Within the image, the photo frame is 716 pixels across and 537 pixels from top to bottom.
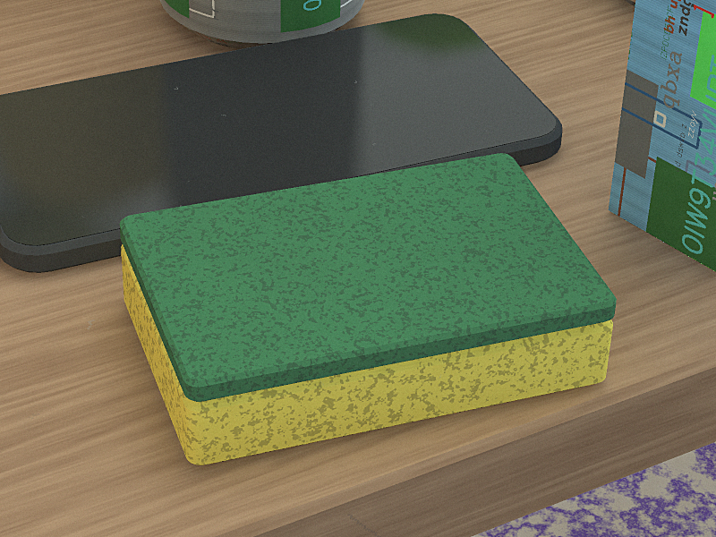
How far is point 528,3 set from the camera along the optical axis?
59.0cm

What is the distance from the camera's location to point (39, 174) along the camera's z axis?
1.607 feet

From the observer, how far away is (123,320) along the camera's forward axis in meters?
0.455

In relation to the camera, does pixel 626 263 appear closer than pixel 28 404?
No

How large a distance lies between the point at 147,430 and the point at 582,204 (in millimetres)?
143

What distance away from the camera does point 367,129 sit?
0.512 meters

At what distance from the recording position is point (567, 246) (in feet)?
1.448

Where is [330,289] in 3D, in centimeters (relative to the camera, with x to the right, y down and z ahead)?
(-0.6, 0.5, 42.5)

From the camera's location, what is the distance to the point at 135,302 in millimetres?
442

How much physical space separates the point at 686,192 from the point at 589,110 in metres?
0.073

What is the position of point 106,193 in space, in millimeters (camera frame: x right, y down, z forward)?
(-65, -19, 484)

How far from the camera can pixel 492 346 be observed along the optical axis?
421 mm

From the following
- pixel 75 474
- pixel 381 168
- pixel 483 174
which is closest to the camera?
pixel 75 474

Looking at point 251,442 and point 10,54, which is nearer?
point 251,442

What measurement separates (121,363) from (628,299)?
127 mm

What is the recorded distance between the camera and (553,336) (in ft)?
1.395

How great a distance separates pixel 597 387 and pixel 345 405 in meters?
0.064
